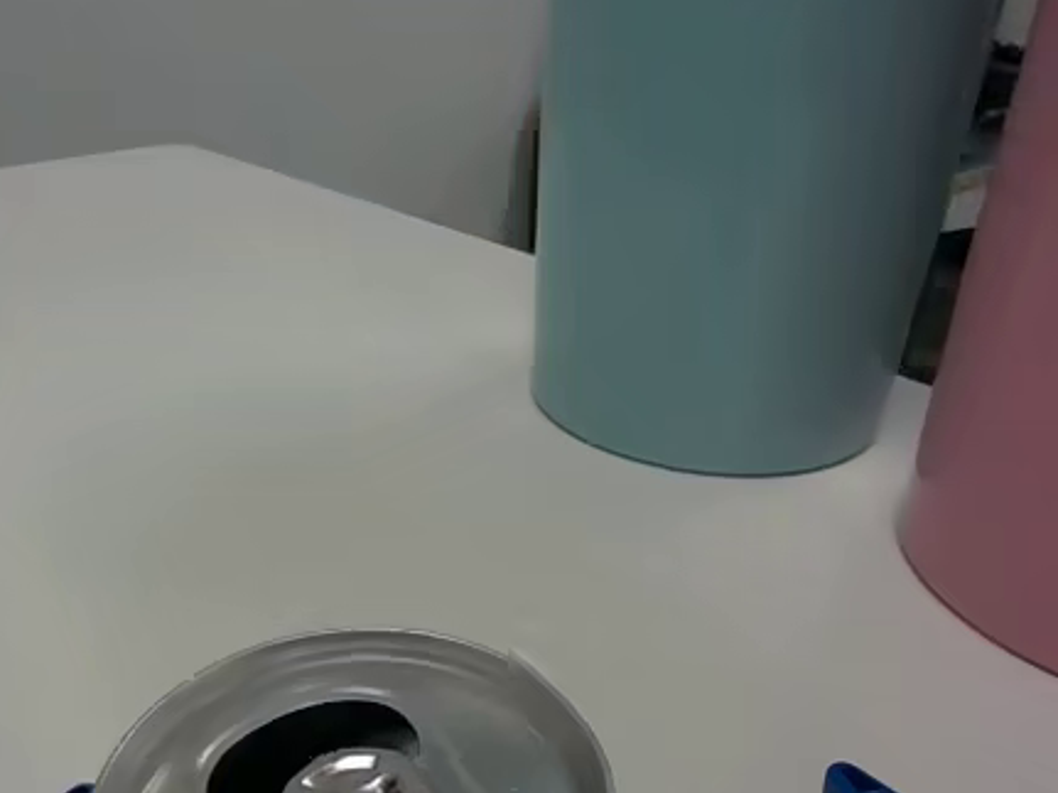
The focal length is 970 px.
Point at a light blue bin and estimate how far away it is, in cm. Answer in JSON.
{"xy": [774, 82], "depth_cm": 28.9}
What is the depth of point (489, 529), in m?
0.33
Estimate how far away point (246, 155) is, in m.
1.45
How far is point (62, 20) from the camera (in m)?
1.21
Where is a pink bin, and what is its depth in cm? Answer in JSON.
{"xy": [1000, 376], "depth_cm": 26.2}
